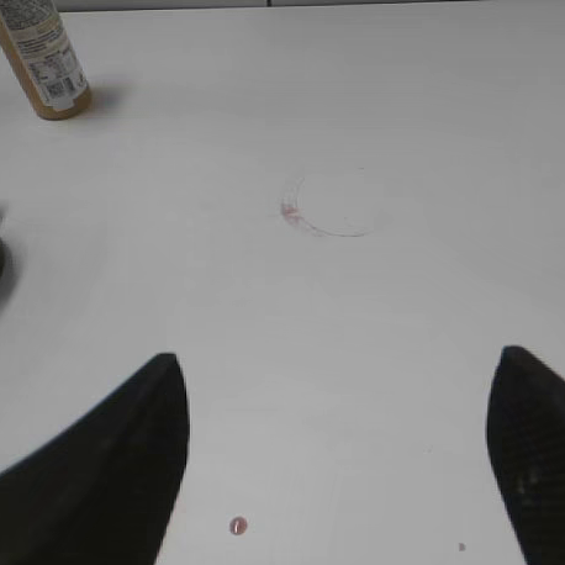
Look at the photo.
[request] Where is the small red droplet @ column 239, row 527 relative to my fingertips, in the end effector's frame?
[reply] left: 2.0 inches; down: 6.8 inches; forward: 5.2 inches
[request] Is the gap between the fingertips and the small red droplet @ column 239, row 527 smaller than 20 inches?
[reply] yes
